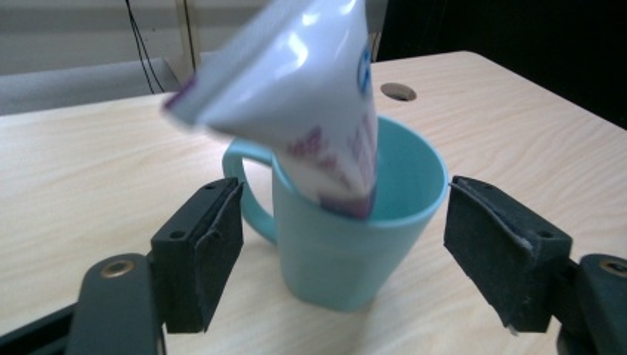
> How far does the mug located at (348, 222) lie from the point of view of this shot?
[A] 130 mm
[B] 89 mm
[A]
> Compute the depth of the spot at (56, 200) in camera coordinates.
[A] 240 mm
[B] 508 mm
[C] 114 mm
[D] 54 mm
[A]
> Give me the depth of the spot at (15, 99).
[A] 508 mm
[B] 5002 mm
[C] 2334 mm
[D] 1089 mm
[D]
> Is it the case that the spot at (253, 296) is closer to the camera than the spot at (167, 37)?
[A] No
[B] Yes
[B]
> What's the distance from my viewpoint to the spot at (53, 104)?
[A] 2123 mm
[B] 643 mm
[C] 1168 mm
[C]
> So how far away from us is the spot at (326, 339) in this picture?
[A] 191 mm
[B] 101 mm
[A]
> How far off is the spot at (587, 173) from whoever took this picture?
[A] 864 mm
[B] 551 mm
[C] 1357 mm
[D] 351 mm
[D]
